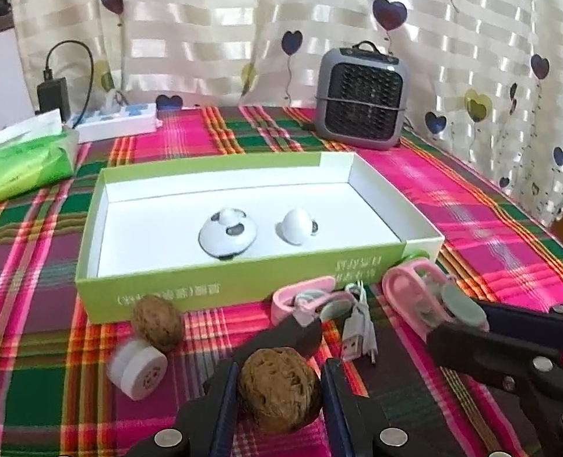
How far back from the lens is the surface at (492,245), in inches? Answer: 12.0
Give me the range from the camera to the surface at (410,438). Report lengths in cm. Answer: 7.1
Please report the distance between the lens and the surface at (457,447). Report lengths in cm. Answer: 14.2
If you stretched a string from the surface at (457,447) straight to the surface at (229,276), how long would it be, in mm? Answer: 156
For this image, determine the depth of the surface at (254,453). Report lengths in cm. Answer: 13.7
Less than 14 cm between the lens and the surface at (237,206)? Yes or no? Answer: no
